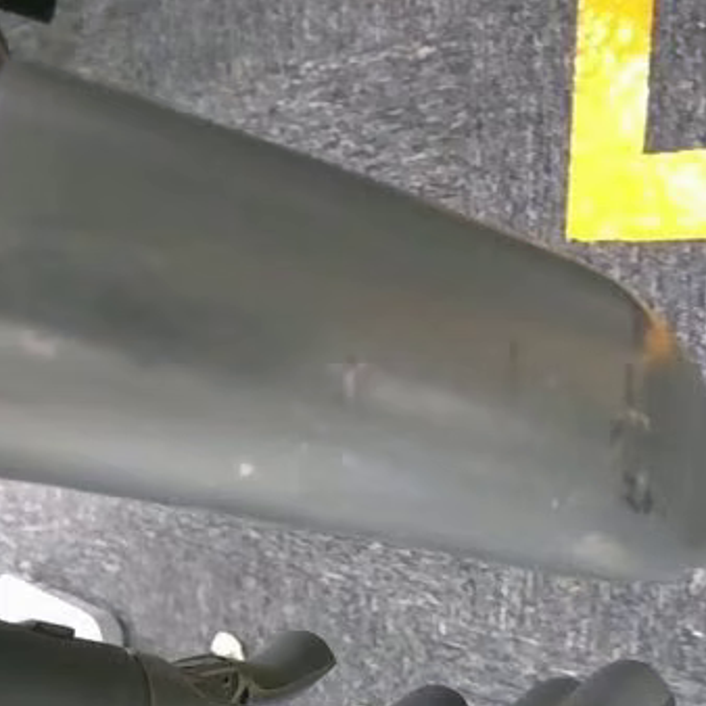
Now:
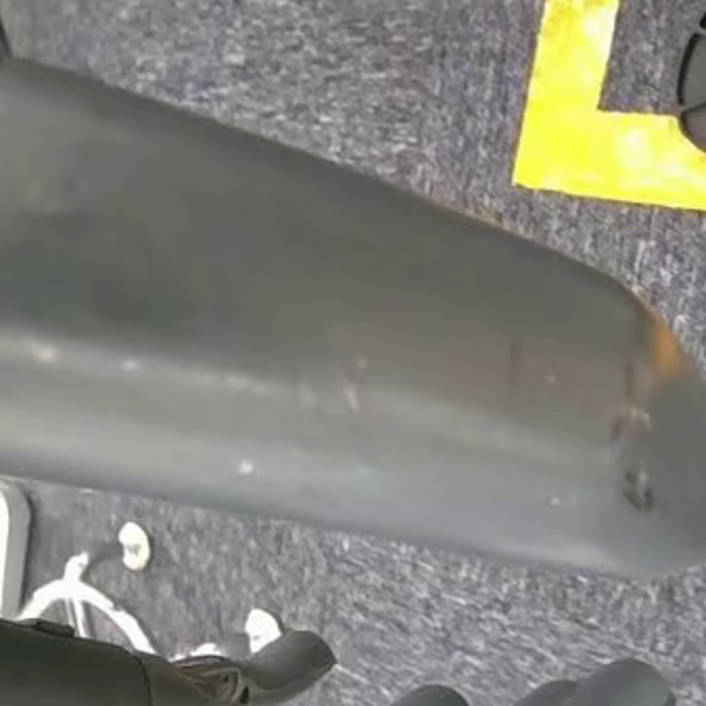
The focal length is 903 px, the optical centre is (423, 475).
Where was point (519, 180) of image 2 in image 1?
[573, 236]
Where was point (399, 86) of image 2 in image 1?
[440, 164]
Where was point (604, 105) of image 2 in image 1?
[650, 148]
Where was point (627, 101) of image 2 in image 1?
[673, 140]
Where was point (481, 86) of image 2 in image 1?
[521, 150]
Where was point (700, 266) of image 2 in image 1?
out of view
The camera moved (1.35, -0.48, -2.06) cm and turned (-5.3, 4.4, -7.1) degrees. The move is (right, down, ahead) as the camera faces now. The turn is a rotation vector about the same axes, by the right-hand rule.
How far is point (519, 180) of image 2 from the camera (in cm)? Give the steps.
In image 1: (573, 236)
Lens distortion: small
Corrected for the turn = (573, 236) rotated by (5.3, -4.4, 7.1) degrees = (540, 164)
Shift in x = 540 - 519 = 21 px
Pixels from centre = 540 - 423 = 117 px
Depth = (focal length · move right - pixels from centre · move ahead) / shift = (903 · 1.35 - 117 · (-2.06)) / 21 = (1219.05 - (-241.02)) / 21 = 1460.07 / 21 = 69.5 cm
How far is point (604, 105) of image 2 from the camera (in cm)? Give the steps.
In image 1: (650, 148)
Lens distortion: small
Corrected for the turn = (650, 148) rotated by (5.3, -4.4, 7.1) degrees = (629, 85)
Shift in x = 629 - 604 = 25 px
Pixels from centre = 629 - 423 = 206 px
Depth = (focal length · move right - pixels from centre · move ahead) / shift = (903 · 1.35 - 206 · (-2.06)) / 25 = (1219.05 - (-424.36)) / 25 = 1643.41 / 25 = 65.7 cm
